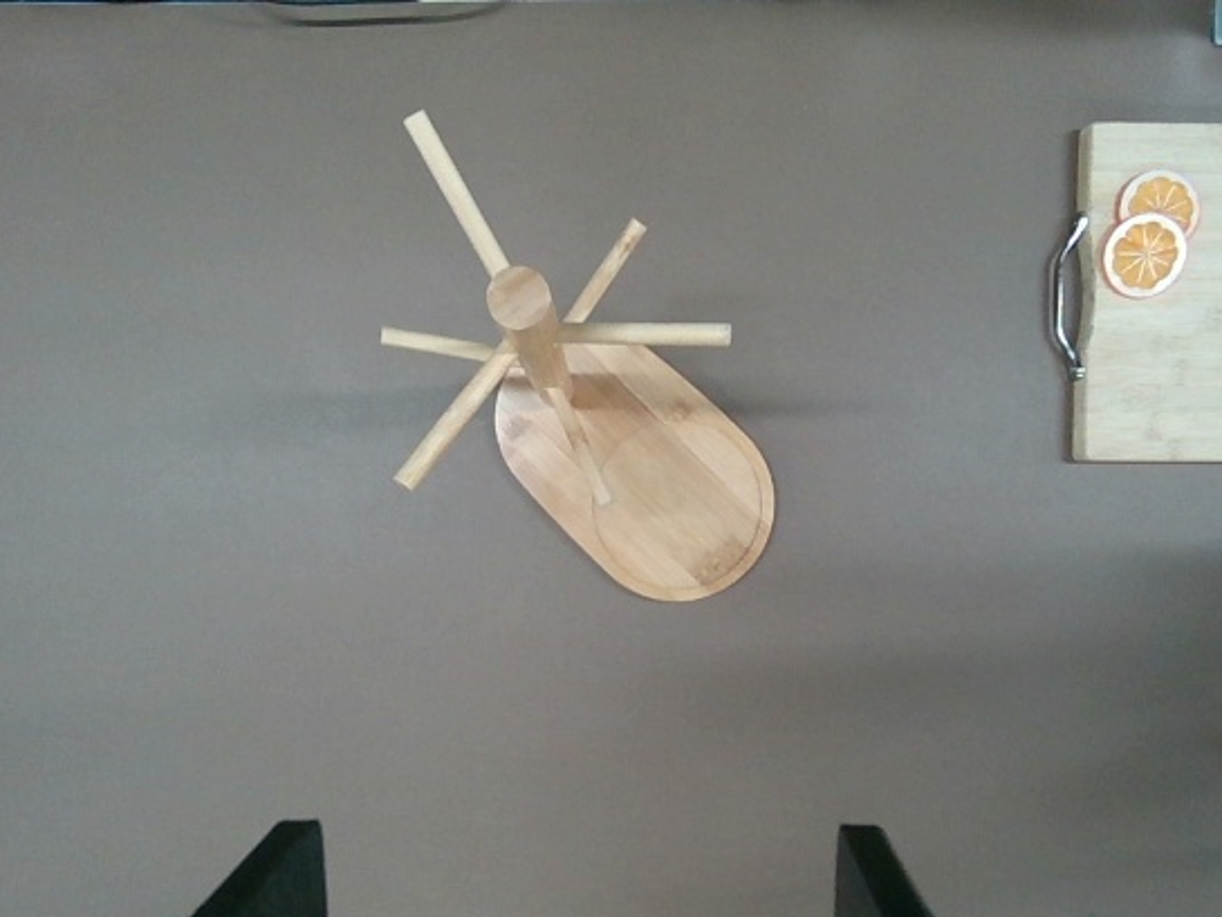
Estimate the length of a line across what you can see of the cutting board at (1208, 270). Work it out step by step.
Actual size ≈ 23.5 cm
Endpoints: (1208, 126), (1208, 460)
Apparent size = 460 - 126 = 334 px
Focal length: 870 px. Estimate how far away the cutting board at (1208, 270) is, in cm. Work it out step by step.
Depth = focal length · actual size / apparent size = 870 · 23.5 / 334 = 61.2 cm
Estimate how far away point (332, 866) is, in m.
0.627
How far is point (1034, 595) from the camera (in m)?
0.639
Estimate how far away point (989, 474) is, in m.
0.632
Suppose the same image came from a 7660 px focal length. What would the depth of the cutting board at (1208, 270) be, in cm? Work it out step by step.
Depth = focal length · actual size / apparent size = 7660 · 23.5 / 334 = 539.0 cm
